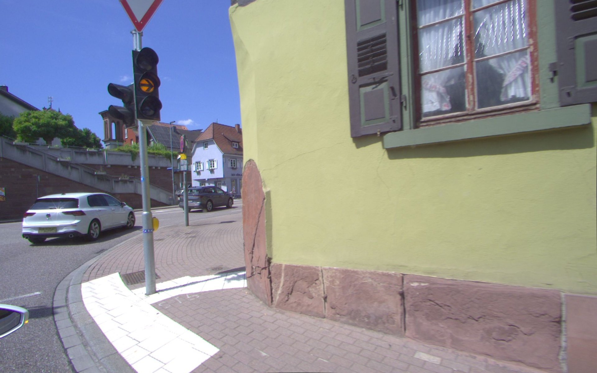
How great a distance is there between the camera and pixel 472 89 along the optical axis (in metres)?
2.58

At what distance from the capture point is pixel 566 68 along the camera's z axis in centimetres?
207

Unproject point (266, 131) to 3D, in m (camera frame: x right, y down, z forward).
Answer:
(-0.37, -0.68, 3.50)

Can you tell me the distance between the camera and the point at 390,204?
280 centimetres

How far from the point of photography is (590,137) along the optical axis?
2.08 m

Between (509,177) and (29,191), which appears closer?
(509,177)

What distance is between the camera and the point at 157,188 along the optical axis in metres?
29.8

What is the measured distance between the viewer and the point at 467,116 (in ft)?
8.44

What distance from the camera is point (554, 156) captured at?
2174 millimetres

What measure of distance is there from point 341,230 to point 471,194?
3.88 feet

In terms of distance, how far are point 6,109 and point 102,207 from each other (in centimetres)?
3441

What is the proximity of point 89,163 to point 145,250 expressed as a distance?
2556 cm

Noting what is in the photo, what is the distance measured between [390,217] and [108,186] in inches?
1134

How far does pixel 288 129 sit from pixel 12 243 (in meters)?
10.1

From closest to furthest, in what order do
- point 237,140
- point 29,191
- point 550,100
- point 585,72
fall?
point 585,72, point 550,100, point 29,191, point 237,140

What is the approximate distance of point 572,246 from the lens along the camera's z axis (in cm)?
213

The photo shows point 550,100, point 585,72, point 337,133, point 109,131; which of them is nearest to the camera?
point 585,72

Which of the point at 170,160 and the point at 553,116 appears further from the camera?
the point at 170,160

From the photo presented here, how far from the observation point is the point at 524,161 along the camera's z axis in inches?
89.8

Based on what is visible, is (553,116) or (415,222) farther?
(415,222)

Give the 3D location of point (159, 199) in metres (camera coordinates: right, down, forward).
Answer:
(-13.69, 0.68, 29.96)

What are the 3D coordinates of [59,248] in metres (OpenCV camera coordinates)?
(-6.45, 1.45, 8.21)

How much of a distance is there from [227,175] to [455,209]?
39.7m
